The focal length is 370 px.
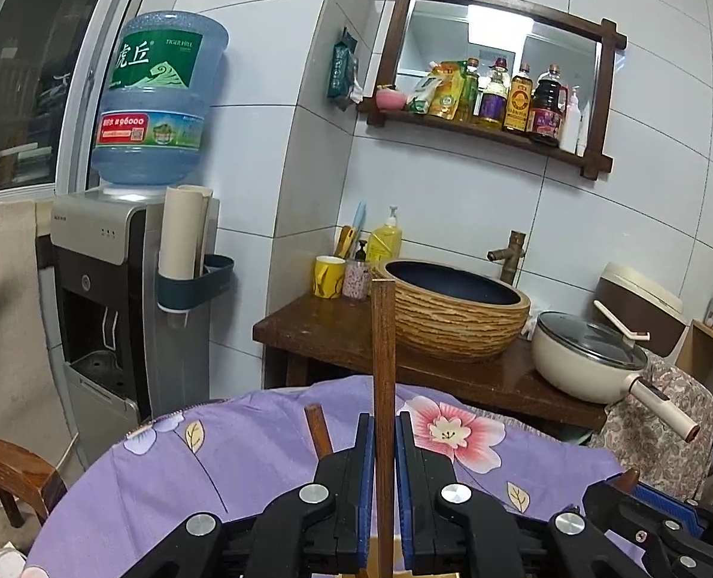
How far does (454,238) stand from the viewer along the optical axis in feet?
3.533

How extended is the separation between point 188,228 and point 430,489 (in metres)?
0.638

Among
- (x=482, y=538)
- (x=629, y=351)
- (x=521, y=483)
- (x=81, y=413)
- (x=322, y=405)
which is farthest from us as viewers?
(x=81, y=413)

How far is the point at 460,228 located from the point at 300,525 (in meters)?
1.077

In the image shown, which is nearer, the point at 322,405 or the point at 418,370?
the point at 322,405

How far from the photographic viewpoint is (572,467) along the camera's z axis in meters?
0.412

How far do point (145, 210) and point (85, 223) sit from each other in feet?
0.507

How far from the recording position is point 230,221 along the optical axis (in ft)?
2.686

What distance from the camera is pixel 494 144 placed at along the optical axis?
38.75 inches

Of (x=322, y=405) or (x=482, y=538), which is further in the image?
(x=322, y=405)

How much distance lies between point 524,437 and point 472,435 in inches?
3.28

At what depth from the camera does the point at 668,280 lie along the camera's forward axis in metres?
0.887

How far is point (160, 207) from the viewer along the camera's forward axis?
2.013ft

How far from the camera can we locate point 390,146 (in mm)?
1073

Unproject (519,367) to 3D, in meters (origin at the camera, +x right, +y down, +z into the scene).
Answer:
(0.373, 0.177, 0.771)

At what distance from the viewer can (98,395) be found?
683 mm

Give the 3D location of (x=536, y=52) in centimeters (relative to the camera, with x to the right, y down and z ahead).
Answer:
(53.3, -76.3, 87.5)

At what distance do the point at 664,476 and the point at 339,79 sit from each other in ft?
4.091

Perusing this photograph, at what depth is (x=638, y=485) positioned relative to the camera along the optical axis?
0.382 ft

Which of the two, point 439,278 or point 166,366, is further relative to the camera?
point 439,278

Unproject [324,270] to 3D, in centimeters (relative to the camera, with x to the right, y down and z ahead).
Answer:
(-8.8, -5.2, 101.4)

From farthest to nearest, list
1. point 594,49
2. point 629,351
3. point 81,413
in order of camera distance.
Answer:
1. point 594,49
2. point 81,413
3. point 629,351

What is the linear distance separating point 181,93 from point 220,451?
2.147 feet
